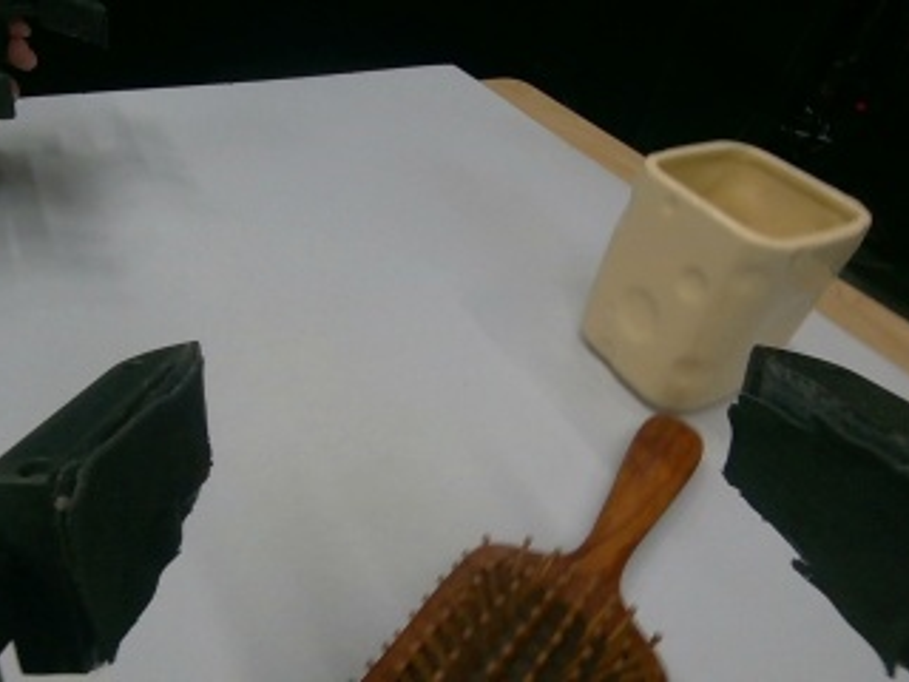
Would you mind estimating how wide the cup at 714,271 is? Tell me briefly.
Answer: The cup at 714,271 is roughly 10.4 centimetres across.
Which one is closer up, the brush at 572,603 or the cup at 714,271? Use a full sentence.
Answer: Looking at the brush at 572,603 and the cup at 714,271, what sits nearer the lens is the brush.
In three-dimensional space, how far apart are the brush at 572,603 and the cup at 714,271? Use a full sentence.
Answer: A straight line from the brush at 572,603 to the cup at 714,271 would be 15.0 centimetres long.
